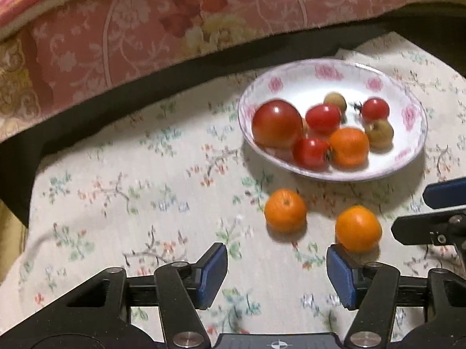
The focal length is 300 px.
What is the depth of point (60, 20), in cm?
22.8
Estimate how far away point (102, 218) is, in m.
0.237
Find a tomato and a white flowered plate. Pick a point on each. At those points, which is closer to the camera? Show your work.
Tomato: pixel (276, 126), depth ≈ 23.1 cm
White flowered plate: pixel (303, 82), depth ≈ 33.2 cm
Depths: 23.1 < 33.2
Closer: tomato
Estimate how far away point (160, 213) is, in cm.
24.2
